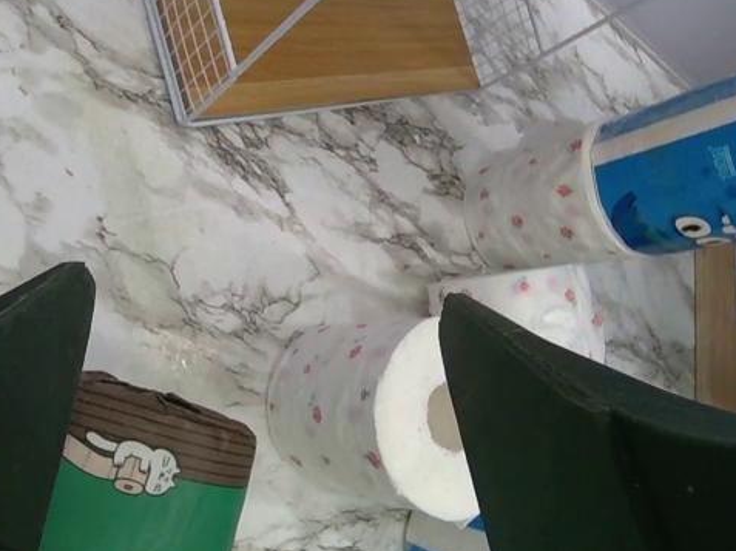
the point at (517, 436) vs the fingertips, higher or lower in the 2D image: Lower.
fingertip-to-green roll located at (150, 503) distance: 5.7 inches.
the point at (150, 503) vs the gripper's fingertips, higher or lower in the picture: Lower.
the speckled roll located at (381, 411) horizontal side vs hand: Right.
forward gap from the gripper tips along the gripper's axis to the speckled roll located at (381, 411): 1.8 inches.
